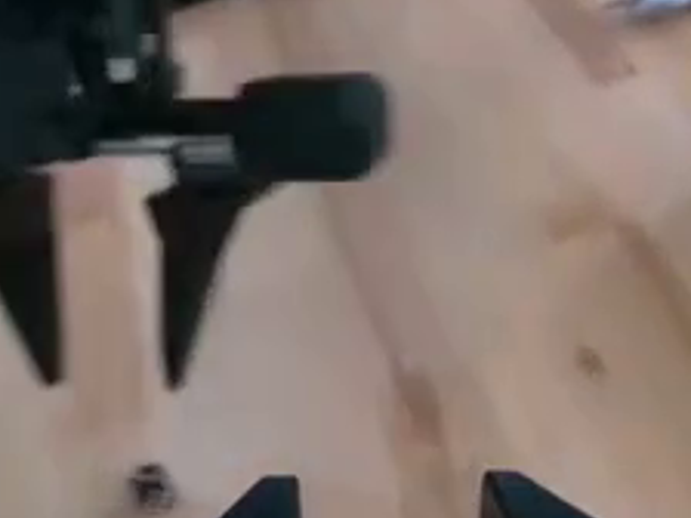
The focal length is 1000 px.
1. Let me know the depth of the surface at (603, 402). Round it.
About 0.37 meters.
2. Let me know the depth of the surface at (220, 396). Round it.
About 0.40 meters.
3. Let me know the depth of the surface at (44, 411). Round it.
About 0.42 meters.
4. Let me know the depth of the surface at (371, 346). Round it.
About 0.41 meters.
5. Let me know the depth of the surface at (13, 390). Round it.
About 0.43 meters.
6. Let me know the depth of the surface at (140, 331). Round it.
About 0.44 meters.
